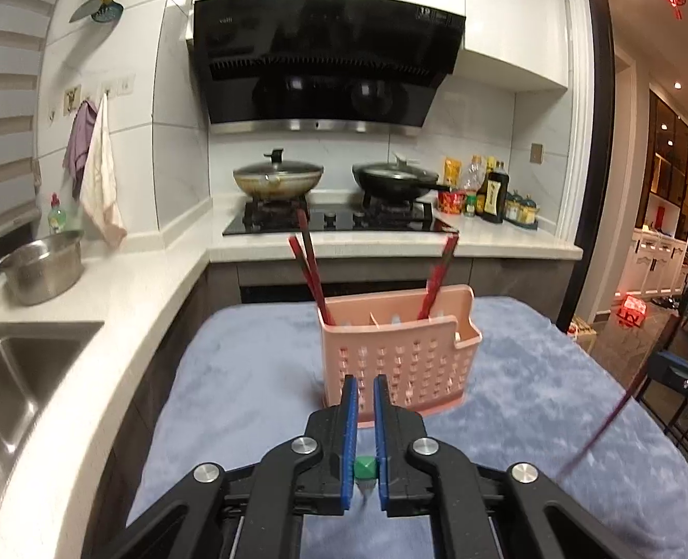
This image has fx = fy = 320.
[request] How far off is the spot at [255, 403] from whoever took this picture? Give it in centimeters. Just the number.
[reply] 38.5
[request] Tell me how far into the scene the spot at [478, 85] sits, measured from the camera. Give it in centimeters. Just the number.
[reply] 125.0
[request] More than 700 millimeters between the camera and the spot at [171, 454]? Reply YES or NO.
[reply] NO
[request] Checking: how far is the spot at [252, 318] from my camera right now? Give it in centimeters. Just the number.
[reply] 59.6
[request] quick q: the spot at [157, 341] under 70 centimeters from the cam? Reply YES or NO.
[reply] YES
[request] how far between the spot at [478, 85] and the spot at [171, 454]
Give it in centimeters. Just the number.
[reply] 172.3
